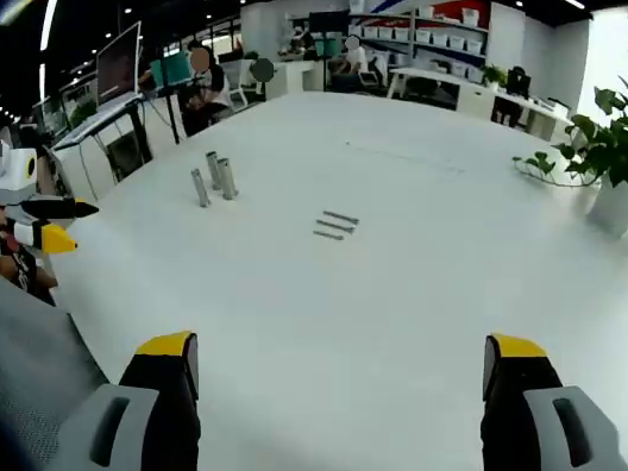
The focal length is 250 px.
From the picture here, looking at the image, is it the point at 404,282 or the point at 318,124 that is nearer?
the point at 404,282

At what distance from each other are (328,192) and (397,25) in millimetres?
5308

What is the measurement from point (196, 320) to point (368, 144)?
484 mm

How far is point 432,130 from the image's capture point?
2.045ft

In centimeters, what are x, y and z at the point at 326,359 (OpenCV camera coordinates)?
(1.0, 10.7, 19.8)

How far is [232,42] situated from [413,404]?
649.9 cm

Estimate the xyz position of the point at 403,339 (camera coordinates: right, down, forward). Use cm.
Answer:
(8.1, 9.6, 20.6)

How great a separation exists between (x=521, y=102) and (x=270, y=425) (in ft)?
11.00

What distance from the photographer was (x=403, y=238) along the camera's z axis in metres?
0.30

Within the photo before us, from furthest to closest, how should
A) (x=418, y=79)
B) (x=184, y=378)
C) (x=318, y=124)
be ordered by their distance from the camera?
(x=418, y=79) → (x=318, y=124) → (x=184, y=378)

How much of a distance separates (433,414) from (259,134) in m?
0.66

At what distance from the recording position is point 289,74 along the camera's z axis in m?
2.86

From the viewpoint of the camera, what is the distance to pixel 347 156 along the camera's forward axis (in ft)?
1.60

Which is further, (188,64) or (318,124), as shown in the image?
(188,64)

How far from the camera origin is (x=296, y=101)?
898 mm

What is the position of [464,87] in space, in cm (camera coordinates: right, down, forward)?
(159.2, -158.0, 199.3)

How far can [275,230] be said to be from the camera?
0.33 metres

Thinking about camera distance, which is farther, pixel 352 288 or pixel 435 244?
pixel 435 244

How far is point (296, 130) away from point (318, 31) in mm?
3591

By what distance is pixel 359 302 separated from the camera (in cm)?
24.1

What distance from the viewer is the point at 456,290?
0.24 meters

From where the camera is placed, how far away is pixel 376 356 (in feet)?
0.65

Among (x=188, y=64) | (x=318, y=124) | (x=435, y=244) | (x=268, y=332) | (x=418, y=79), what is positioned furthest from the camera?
(x=418, y=79)
